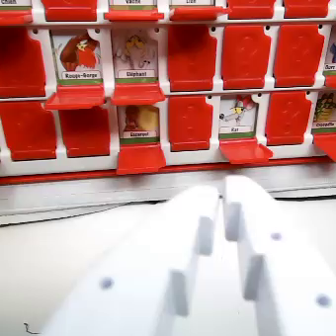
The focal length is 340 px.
Query: What's the z-distance of the animal card at (238, 114) from the camera? A rough figure will do.
Result: Depth: 22 cm.
Query: depth from camera for the white board at (197, 155)
A rough figure will do.
Result: 22 cm or so.
Query: Am I right that the animal card at (238, 114) is wider than 1 cm? Yes or no?
Result: yes
